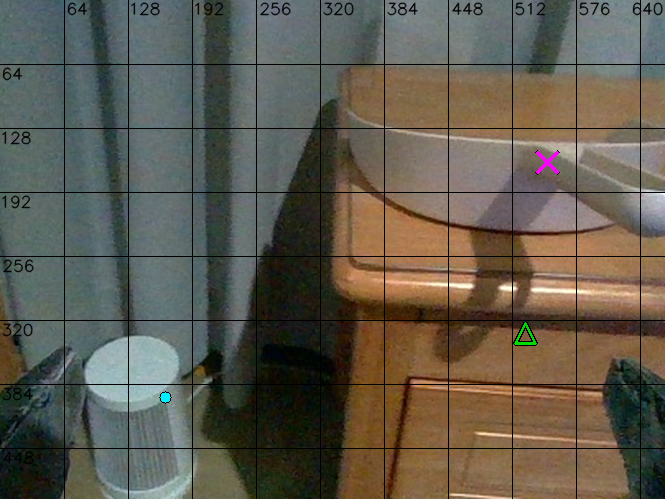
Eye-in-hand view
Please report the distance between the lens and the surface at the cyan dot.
760 mm
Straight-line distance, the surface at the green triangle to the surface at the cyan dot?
479 mm
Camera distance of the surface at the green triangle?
421 mm
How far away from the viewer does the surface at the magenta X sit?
362 mm
